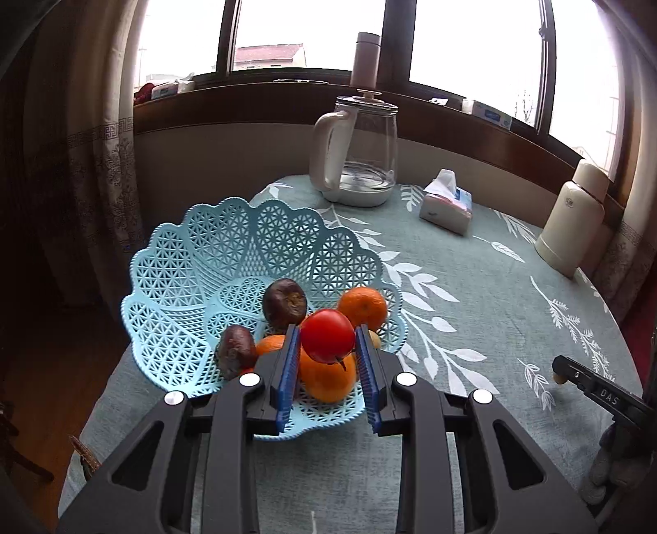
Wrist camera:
A scanner reads this picture one horizontal line at a time, beginning with the top line. Which of the red-roofed building or the red tomato at pixel x=327, y=330 does it reach first?
The red-roofed building
Which would a tape measure from the camera show a bigger reading for, the red-roofed building or the red tomato at pixel x=327, y=330?
The red-roofed building
With a depth crop keeping only points farther than some threshold, which of the red tomato at pixel x=327, y=330 or the red-roofed building could be kept while the other is removed?
The red-roofed building
